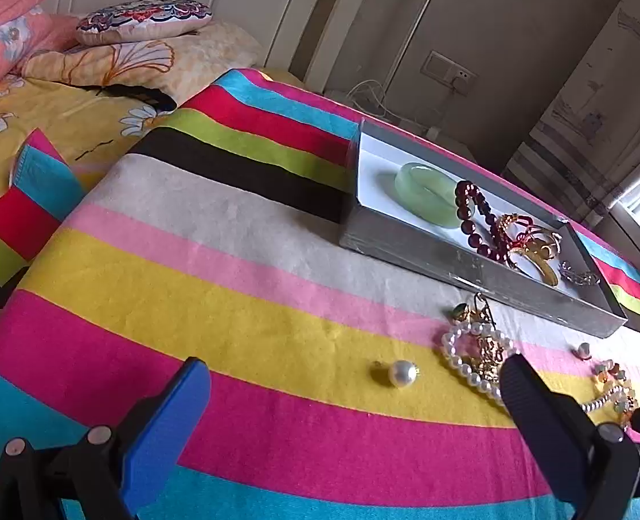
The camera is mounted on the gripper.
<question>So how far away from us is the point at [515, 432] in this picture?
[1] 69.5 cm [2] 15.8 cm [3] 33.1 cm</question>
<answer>[2]</answer>
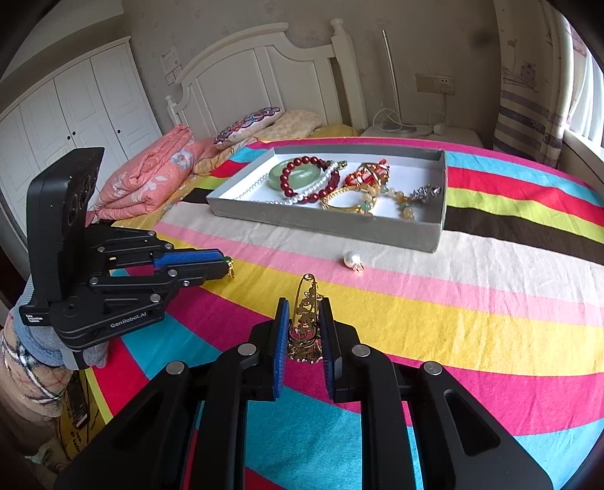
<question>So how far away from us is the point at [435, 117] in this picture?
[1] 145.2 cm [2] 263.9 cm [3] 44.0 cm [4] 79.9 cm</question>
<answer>[4]</answer>
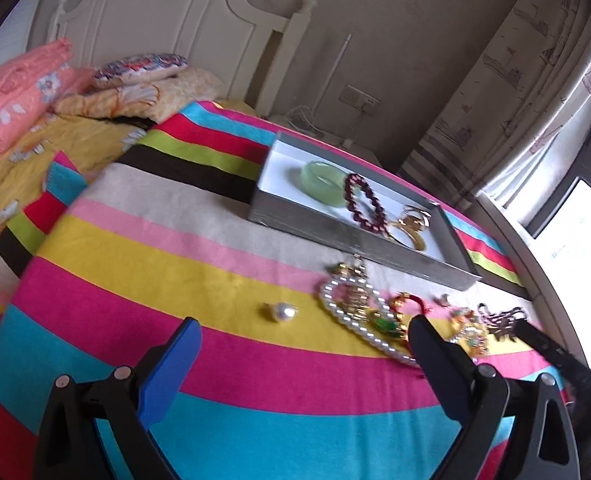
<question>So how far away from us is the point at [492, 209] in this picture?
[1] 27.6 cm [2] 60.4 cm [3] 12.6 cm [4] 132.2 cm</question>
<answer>[2]</answer>
